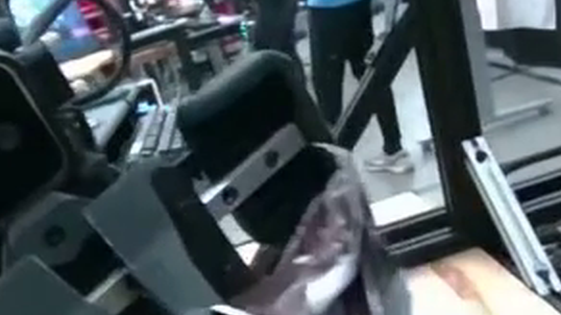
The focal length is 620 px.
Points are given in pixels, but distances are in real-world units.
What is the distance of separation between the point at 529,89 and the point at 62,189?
3.935 meters

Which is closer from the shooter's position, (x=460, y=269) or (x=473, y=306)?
(x=473, y=306)

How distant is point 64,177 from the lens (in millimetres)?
194

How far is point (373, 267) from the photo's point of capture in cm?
8.4

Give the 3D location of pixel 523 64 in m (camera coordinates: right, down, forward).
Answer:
(1.512, -0.570, 4.099)

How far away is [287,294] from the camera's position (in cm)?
8.9

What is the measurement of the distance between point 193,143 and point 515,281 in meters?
0.417

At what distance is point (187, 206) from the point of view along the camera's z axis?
0.176 m

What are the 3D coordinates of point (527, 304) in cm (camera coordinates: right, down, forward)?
(19.6, 11.8, 50.0)

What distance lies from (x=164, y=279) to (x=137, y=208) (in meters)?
0.026

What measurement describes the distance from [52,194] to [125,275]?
0.122 feet

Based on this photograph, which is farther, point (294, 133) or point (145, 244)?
point (294, 133)

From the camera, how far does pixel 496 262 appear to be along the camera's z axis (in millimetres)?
576

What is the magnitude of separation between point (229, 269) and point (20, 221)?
2.57 inches

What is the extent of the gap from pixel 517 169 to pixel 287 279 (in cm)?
68.9

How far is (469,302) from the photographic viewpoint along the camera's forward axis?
0.524 meters

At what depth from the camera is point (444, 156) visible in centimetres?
59.2

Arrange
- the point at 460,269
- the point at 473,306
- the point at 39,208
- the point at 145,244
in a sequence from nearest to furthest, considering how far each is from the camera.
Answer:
the point at 145,244 → the point at 39,208 → the point at 473,306 → the point at 460,269

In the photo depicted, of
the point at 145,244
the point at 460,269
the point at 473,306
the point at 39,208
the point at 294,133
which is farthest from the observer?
the point at 460,269

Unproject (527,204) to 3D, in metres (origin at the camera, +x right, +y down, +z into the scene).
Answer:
(0.241, 0.048, 0.626)

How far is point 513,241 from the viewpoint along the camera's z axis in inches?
21.24

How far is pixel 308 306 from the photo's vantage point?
0.085m
